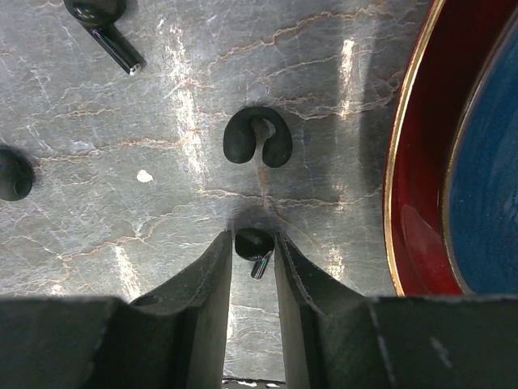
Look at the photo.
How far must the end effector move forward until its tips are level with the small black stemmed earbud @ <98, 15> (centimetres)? Roughly 3.1 centimetres
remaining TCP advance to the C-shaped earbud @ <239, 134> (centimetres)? Roughly 1.1 centimetres
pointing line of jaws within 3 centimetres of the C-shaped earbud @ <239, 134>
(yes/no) No
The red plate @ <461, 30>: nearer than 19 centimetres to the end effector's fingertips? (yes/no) Yes
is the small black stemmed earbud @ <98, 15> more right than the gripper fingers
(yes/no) No
